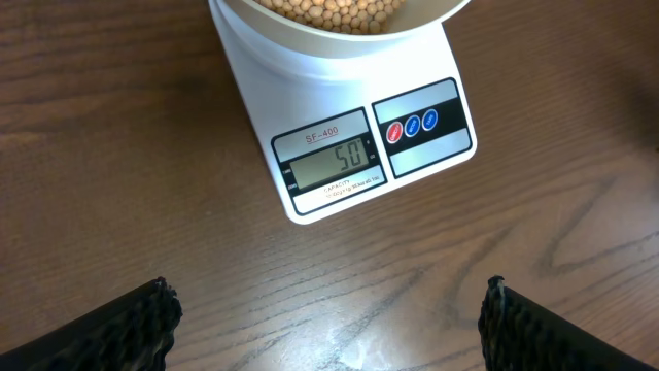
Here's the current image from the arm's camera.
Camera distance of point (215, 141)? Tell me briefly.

Looks like 22.8cm.

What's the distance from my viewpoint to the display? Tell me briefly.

Somewhere near 22.5cm.

